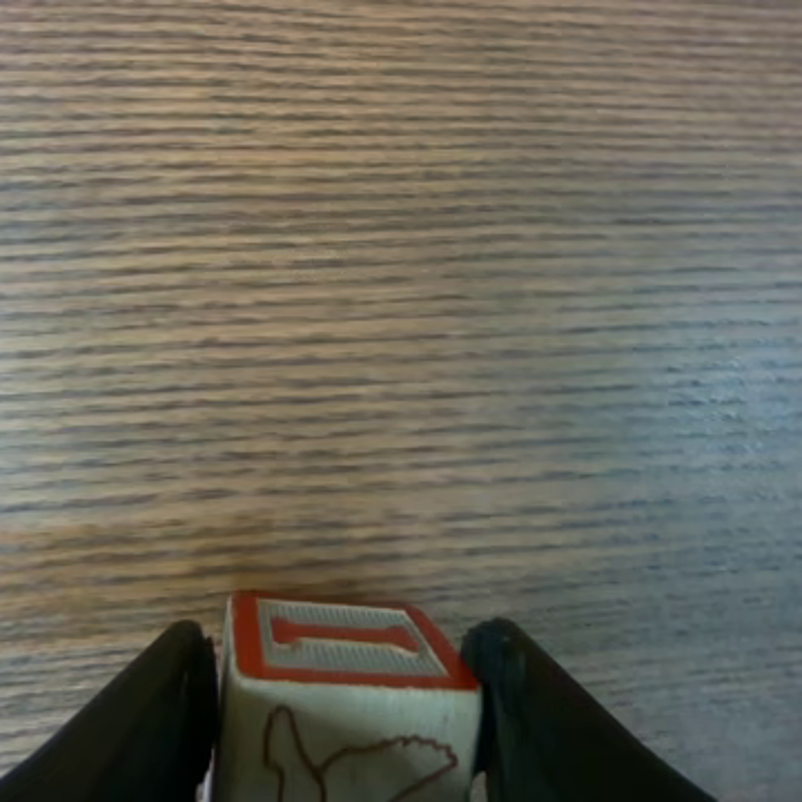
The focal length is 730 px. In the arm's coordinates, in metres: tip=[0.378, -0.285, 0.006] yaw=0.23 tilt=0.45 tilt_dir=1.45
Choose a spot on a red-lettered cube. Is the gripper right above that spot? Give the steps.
Red-lettered cube: at (348, 711)
Spot straight below the gripper: (340, 658)
Error right in the picture: about -0.002 m
Error up in the picture: about 0.001 m
Picture right, in the arm's axes = (cos(yaw), sin(yaw)) = (cos(0.23), sin(0.23)) = (0.974, 0.228)
Picture up, in the arm's axes = (-sin(yaw), cos(yaw)) = (-0.228, 0.974)
Move = error right * picture right + error up * picture up = -0.002 * (0.974, 0.228) + 0.001 * (-0.228, 0.974) = (-0.002, 0.001) m
New position = tip + move = (0.378, -0.285) + (-0.002, 0.001) = (0.376, -0.284) m
Distance to move = sqrt((-0.002)^2 + 0.001^2) = 0.002 m
Lined up (within 0.02 m)? 0.002 < 0.02, so yes
